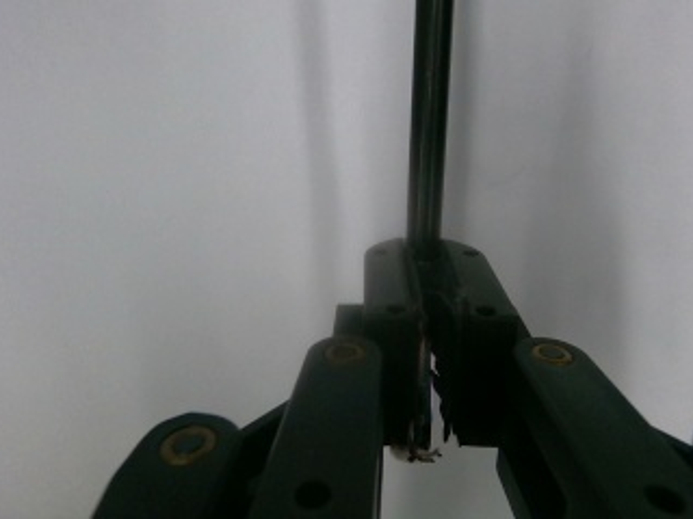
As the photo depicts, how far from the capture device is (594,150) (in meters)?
0.15

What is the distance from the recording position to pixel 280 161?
0.14 metres

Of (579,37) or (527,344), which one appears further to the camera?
(579,37)

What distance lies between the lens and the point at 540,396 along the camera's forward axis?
0.198 ft

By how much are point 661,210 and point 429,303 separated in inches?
4.46

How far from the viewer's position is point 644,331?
0.516 feet

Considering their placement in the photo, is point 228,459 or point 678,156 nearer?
point 228,459

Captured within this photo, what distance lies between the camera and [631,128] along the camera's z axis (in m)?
0.15

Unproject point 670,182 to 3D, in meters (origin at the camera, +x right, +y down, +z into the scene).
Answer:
(0.108, -0.026, 0.150)

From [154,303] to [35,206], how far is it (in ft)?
0.15

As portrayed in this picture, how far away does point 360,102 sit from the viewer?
0.471 ft

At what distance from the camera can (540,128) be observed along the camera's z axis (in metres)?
0.15

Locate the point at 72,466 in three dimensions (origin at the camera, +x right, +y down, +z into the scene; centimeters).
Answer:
(-8.8, 6.7, 15.7)

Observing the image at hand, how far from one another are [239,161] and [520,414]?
11.1cm

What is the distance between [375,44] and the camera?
141 millimetres

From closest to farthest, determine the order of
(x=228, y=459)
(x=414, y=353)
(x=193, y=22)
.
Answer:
(x=228, y=459)
(x=414, y=353)
(x=193, y=22)

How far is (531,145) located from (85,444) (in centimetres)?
17.3
